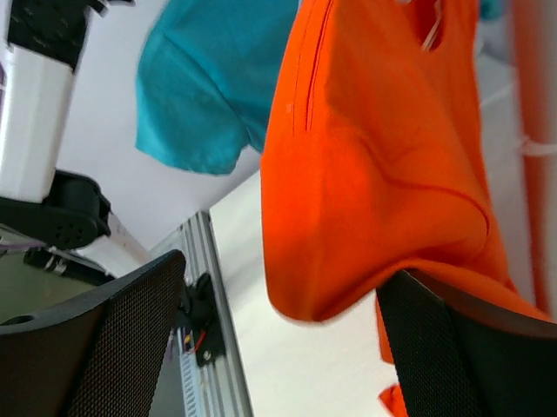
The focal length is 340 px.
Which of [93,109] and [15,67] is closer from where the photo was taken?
[15,67]

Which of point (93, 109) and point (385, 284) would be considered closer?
point (385, 284)

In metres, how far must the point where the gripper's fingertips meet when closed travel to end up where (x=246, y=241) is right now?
0.638

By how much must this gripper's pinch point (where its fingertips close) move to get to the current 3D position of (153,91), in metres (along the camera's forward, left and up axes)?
(0.219, 0.139, 0.147)

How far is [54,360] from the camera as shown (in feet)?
0.209

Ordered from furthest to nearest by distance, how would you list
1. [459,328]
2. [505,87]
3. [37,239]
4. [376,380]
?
[505,87]
[376,380]
[37,239]
[459,328]

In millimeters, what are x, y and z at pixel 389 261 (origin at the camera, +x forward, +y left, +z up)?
(119, -38, -18)

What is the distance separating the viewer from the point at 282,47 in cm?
39.0

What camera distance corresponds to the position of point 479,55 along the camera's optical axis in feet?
2.198

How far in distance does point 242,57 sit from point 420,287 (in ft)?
1.160

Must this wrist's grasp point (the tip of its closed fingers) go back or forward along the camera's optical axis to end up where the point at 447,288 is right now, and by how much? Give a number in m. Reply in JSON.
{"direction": "back", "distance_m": 0.055}

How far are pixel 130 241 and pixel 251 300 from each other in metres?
0.268

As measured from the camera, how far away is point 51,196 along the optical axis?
16.78 inches

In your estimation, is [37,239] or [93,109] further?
[93,109]

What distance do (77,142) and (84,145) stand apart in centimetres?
1.6

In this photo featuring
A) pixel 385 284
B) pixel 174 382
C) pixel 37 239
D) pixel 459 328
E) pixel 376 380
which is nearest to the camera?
pixel 459 328

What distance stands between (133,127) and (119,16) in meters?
0.214

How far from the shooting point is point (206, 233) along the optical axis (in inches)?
34.33

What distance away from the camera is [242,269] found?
745 millimetres

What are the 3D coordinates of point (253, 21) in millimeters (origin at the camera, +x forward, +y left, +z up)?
(366, 31, 206)

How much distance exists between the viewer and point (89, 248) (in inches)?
18.79

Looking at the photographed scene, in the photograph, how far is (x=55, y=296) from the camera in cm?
85.9

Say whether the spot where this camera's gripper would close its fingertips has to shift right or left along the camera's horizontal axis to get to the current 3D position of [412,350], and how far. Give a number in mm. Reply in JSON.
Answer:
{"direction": "right", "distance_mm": 41}

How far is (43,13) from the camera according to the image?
30.0cm

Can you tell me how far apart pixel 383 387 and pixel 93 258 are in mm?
458

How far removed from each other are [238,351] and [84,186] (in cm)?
40.0

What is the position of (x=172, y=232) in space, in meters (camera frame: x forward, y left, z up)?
(0.955, 0.308, -0.060)
